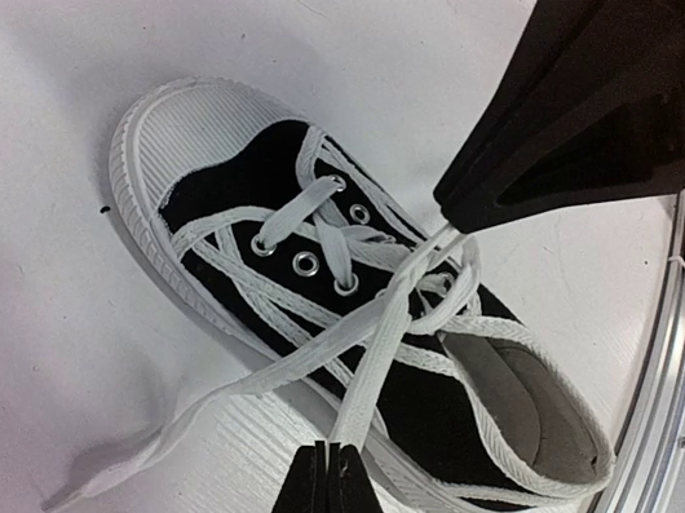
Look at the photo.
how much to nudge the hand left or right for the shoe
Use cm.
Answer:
left 2.9 centimeters
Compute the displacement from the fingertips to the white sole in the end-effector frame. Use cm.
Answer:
right 2.1 centimeters, down 5.3 centimeters, forward 3.5 centimeters
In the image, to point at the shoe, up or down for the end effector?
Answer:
up
